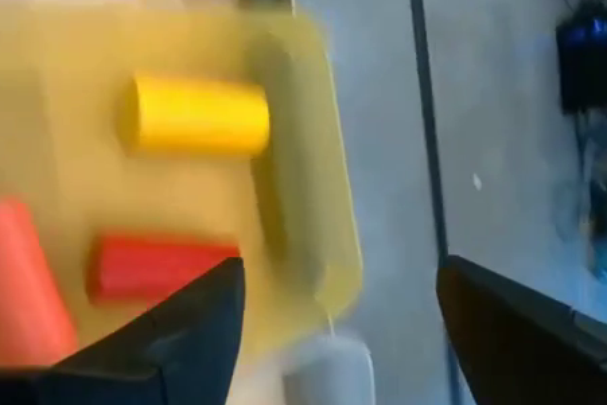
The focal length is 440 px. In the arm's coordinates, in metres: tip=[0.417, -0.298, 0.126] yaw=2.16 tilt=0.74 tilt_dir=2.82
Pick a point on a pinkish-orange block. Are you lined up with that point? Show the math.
Pinkish-orange block: at (2, 280)
Where the gripper would land, going straight down: (186, 262)
Offset right in the image ≈ -0.068 m
Offset up in the image ≈ -0.004 m
Image right, in the arm's axes = (cos(yaw), sin(yaw)) = (cos(2.16), sin(2.16)) = (-0.556, 0.831)
Image up, in the arm's axes = (-sin(yaw), cos(yaw)) = (-0.831, -0.556)
Move = offset right × image right + offset up × image up = -0.068 × (-0.556, 0.831) + (-0.004) × (-0.831, -0.556) = (0.041, -0.054) m
New position = tip + move = (0.417, -0.298) + (0.041, -0.054) = (0.458, -0.352) m
Length of the move = √(0.041² + (-0.054)²) = 0.068 m
Lined up (within 0.02 m)? 0.068 ≥ 0.02, so no
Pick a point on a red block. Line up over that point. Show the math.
Red block: at (158, 268)
Where the gripper would land, going straight down: (186, 262)
Offset right in the image ≈ -0.012 m
Offset up in the image ≈ -0.002 m
Image right, in the arm's axes = (cos(yaw), sin(yaw)) = (cos(2.16), sin(2.16)) = (-0.556, 0.831)
Image up, in the arm's axes = (-sin(yaw), cos(yaw)) = (-0.831, -0.556)
Move = offset right × image right + offset up × image up = -0.012 × (-0.556, 0.831) + (-0.002) × (-0.831, -0.556) = (0.008, -0.009) m
New position = tip + move = (0.417, -0.298) + (0.008, -0.009) = (0.425, -0.307) m
Length of the move = √(0.008² + (-0.009)²) = 0.012 m
Lined up already (within 0.02 m)? 0.012 < 0.02, so yes
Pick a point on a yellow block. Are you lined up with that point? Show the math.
Yellow block: at (198, 115)
Where the gripper would land, going straight down: (186, 262)
Offset right in the image ≈ -0.001 m
Offset up in the image ≈ 0.063 m
Image right, in the arm's axes = (cos(yaw), sin(yaw)) = (cos(2.16), sin(2.16)) = (-0.556, 0.831)
Image up, in the arm's axes = (-sin(yaw), cos(yaw)) = (-0.831, -0.556)
Move = offset right × image right + offset up × image up = -0.001 × (-0.556, 0.831) + 0.063 × (-0.831, -0.556) = (-0.052, -0.036) m
New position = tip + move = (0.417, -0.298) + (-0.052, -0.036) = (0.365, -0.334) m
Length of the move = √((-0.052)² + (-0.036)²) = 0.063 m
Lined up (within 0.02 m)? 0.063 ≥ 0.02, so no
